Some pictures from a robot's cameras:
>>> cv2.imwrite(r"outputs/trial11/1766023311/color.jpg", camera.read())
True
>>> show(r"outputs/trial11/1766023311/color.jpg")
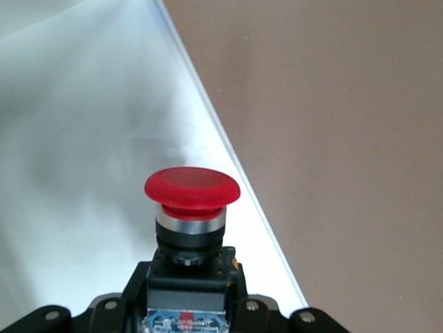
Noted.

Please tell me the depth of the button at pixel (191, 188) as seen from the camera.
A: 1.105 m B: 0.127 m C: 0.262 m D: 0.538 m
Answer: B
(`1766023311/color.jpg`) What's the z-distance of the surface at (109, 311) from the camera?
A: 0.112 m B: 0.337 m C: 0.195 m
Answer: A
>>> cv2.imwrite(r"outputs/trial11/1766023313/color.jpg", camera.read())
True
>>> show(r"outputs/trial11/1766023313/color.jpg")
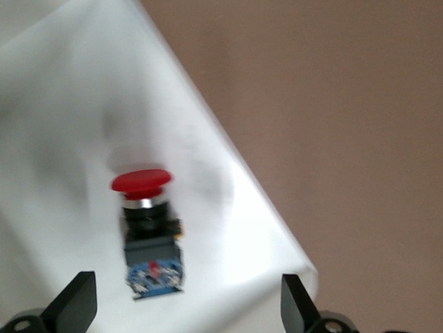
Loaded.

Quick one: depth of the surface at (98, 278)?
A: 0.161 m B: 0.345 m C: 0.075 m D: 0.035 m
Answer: B
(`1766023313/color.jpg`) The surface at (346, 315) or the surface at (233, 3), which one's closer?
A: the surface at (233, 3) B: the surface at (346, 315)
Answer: A
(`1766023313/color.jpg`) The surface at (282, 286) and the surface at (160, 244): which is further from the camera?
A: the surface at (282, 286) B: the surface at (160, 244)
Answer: B
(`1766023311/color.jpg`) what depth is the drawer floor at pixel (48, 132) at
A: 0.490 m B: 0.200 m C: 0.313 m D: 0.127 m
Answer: C
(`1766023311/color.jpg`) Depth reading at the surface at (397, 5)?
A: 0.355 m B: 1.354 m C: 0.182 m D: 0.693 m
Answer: A
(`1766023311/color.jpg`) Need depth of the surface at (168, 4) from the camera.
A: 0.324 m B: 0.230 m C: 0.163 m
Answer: A
